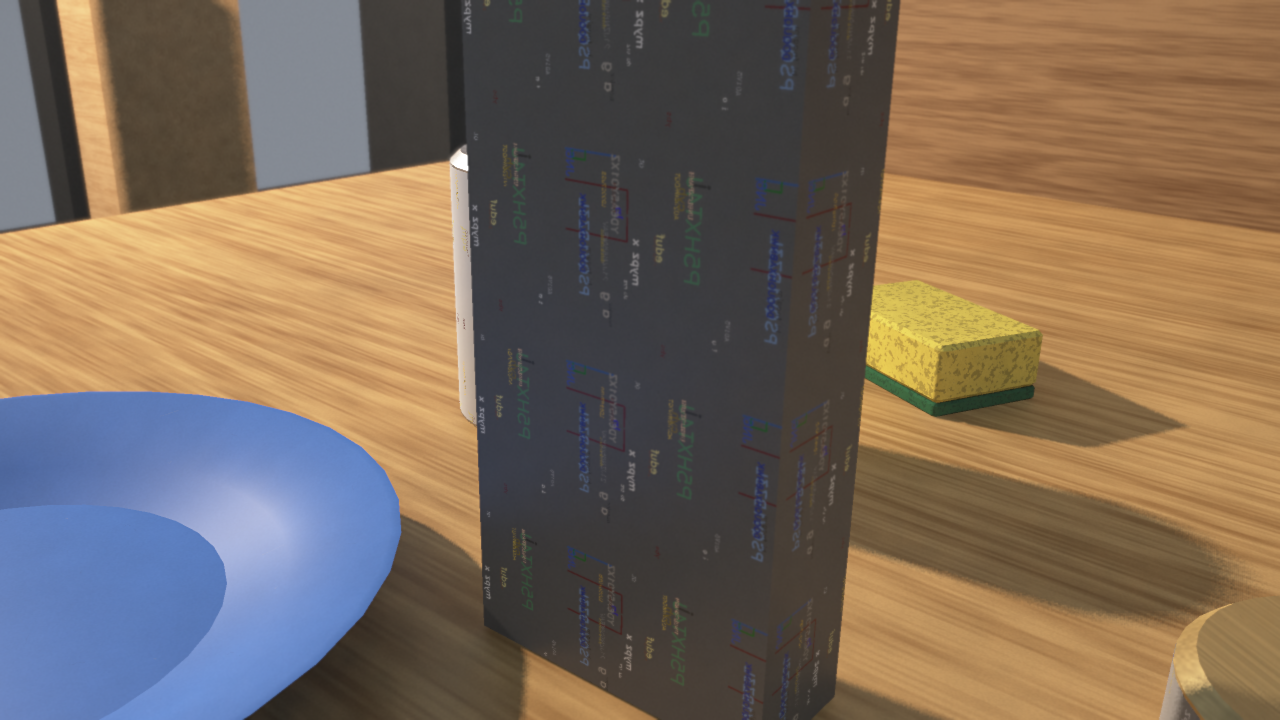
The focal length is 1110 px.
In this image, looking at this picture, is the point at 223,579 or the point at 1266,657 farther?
the point at 223,579

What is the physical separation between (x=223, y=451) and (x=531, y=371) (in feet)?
0.543

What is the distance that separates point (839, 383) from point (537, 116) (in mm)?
91

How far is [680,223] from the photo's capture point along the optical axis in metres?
0.234

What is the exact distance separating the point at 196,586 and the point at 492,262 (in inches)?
5.56

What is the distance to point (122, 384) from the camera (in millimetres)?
485

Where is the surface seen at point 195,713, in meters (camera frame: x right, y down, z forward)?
(-0.102, 0.081, 0.254)

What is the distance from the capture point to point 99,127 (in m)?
2.672

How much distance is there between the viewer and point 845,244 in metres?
0.235

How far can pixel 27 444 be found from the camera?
0.391m

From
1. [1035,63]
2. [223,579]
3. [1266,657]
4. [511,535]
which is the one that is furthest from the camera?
[1035,63]

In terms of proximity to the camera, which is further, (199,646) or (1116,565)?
(1116,565)

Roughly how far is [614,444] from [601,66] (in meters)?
0.087

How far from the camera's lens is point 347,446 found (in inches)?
14.64

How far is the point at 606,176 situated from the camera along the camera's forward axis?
24.3 centimetres

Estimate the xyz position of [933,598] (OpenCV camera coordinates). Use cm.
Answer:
(8.9, 7.2, 33.5)

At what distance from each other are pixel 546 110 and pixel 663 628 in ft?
0.414

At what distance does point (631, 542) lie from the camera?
269 millimetres

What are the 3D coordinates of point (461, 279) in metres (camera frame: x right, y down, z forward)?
(-0.068, -0.031, 0.424)

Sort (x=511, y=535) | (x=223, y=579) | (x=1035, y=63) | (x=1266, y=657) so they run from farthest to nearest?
1. (x=1035, y=63)
2. (x=223, y=579)
3. (x=511, y=535)
4. (x=1266, y=657)

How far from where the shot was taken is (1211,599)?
338 mm

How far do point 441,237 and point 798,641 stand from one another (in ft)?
1.729

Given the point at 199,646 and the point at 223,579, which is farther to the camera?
the point at 223,579
